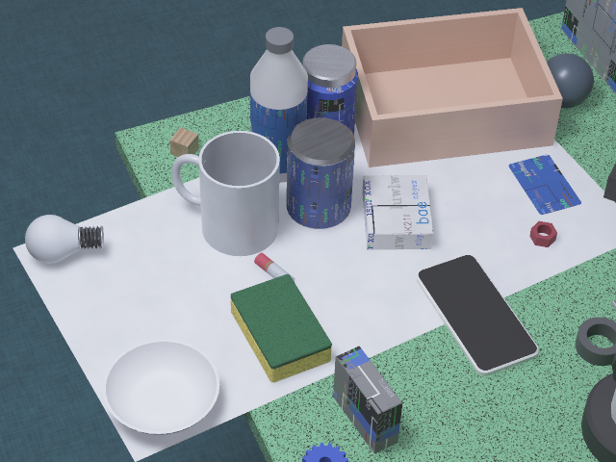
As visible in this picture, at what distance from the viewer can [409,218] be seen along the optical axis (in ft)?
5.366

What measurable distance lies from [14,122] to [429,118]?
137.3 cm

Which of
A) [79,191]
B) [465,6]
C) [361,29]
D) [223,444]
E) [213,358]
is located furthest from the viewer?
[465,6]

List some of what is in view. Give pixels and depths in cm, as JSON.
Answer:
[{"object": "box", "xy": [367, 399], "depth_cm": 141.8}]

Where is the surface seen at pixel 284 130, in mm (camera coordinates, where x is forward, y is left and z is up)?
(1644, 26, 112)

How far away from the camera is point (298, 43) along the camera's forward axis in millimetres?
3033

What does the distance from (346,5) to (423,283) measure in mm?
1616

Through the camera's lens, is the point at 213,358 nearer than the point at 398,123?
Yes

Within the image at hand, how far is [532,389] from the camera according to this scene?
1.515 meters

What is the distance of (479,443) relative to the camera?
1469 mm

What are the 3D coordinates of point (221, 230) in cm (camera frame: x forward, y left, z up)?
(160.2, 9.4, 0.1)

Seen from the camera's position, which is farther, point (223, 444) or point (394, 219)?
point (223, 444)

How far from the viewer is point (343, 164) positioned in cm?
158.7

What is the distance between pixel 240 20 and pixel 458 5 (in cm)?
46.7

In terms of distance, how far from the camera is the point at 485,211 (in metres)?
1.682

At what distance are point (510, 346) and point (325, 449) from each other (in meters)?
0.236

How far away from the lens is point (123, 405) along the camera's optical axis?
4.850 ft

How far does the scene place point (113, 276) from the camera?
1603mm
